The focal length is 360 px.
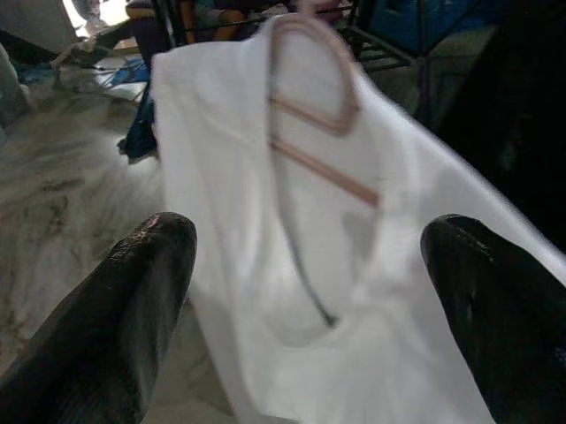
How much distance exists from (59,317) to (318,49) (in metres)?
0.236

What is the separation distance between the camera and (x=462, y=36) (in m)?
0.915

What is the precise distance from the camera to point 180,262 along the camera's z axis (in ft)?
0.277

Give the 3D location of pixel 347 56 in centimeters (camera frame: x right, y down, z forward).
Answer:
(4.1, -10.4, 23.9)

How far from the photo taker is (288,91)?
27.6cm

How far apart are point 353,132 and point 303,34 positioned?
7.8 centimetres

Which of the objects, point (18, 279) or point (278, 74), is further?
point (18, 279)

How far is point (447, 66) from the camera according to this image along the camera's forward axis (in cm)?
93.5

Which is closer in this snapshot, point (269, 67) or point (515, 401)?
point (515, 401)

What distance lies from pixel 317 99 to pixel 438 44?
2.855 ft

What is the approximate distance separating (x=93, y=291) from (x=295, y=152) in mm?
238

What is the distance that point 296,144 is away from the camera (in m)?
0.287

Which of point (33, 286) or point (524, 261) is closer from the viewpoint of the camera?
point (524, 261)

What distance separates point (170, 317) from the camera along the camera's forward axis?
82 mm

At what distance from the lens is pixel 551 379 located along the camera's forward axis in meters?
0.061

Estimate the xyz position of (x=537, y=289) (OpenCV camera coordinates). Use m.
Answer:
(0.046, 0.014, 0.066)

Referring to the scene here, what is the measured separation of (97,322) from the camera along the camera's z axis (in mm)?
60

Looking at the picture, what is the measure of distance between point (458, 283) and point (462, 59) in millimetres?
976

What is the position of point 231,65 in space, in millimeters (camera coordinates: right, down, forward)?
(-46, -124, 305)

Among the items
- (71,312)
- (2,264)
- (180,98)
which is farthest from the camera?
(2,264)

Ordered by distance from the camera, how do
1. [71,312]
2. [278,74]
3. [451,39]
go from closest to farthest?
[71,312] → [278,74] → [451,39]

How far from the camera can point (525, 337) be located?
63 mm

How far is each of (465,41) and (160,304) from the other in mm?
1049
